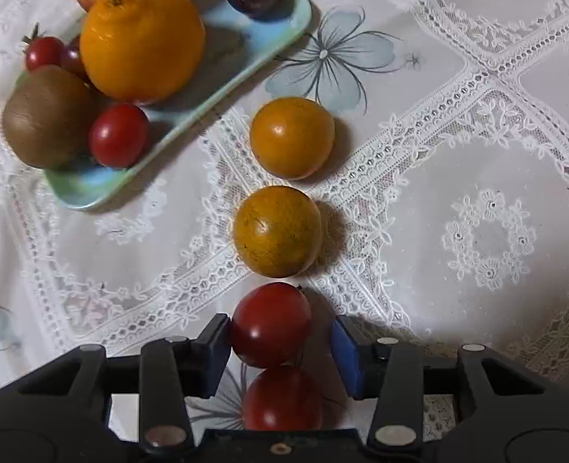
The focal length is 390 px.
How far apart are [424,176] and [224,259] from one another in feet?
0.319

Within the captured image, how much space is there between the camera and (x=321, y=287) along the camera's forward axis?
164 mm

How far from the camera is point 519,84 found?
0.164 m

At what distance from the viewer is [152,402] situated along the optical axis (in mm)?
65

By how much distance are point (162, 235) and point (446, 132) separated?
0.144 meters

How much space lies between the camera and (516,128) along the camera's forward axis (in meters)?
0.158

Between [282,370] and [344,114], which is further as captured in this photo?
[344,114]

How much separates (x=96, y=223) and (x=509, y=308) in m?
0.203

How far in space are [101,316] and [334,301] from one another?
0.109m

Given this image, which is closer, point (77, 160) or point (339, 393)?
point (339, 393)

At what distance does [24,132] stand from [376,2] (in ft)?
0.682

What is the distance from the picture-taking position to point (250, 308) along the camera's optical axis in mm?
128

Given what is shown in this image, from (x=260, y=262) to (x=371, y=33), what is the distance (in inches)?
5.29

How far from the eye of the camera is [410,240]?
160mm

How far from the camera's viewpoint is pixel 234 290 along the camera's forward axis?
171 mm

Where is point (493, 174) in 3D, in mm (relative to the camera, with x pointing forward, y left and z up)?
(157, -94, 25)

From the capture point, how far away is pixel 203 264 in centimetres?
17.6

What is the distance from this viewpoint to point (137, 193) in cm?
19.5

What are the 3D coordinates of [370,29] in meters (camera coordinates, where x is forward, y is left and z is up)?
(0.187, -0.047, 0.109)

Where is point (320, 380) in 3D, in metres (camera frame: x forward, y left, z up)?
(0.152, -0.015, -0.061)

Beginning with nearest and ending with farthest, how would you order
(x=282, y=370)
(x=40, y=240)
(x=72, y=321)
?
1. (x=282, y=370)
2. (x=72, y=321)
3. (x=40, y=240)

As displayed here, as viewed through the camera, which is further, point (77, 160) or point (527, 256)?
point (77, 160)

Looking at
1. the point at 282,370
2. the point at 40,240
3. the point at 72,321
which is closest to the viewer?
the point at 282,370
